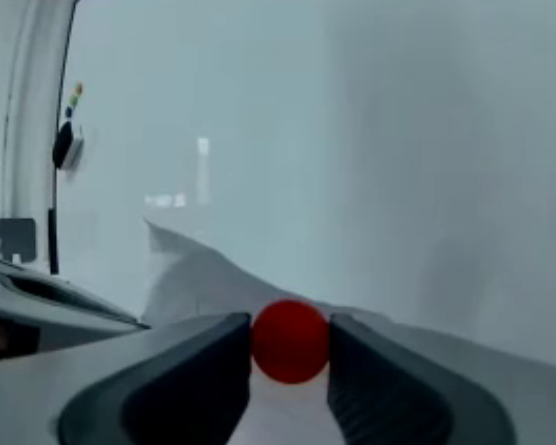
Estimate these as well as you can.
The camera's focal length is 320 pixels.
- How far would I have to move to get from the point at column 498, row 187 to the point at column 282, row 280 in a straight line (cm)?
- Looks like 19.6 centimeters.
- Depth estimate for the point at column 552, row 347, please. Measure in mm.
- Looks like 172 millimeters.
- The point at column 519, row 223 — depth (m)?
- About 0.181 meters from the camera.
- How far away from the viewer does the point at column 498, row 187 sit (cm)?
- Somewhere near 18.6 centimeters.
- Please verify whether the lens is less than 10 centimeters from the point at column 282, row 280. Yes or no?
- No
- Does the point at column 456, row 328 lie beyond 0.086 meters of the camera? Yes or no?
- Yes
